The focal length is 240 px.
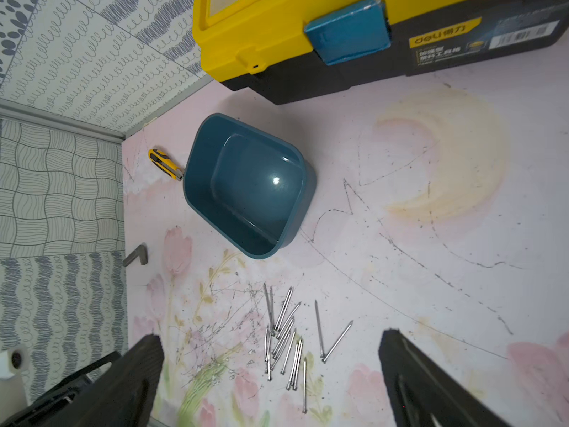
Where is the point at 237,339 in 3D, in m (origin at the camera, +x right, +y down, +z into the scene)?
(-0.090, 0.220, 0.447)

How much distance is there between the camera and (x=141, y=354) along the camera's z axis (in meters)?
0.080

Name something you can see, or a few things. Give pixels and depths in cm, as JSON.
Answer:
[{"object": "grey L-shaped bar", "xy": [135, 254], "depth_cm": 62.5}]

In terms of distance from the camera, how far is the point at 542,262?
0.253 m

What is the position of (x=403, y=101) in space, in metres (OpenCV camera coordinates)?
(0.151, -0.134, 0.315)

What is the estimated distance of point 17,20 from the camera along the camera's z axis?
0.356 m

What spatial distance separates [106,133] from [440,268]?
0.881 metres

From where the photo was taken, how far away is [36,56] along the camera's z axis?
1.386 feet

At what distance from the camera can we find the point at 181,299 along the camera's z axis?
535 millimetres

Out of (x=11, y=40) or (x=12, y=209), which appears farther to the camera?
(x=12, y=209)

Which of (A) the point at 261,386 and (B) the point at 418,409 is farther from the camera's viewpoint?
(A) the point at 261,386

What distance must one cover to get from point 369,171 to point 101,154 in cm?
78.2

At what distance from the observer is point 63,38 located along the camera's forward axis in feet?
1.308

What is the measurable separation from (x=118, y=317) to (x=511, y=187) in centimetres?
89.5

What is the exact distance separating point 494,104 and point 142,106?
0.721 m

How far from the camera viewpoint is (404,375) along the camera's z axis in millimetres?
82

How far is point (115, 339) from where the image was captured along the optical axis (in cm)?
66.8

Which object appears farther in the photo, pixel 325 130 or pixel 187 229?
pixel 187 229
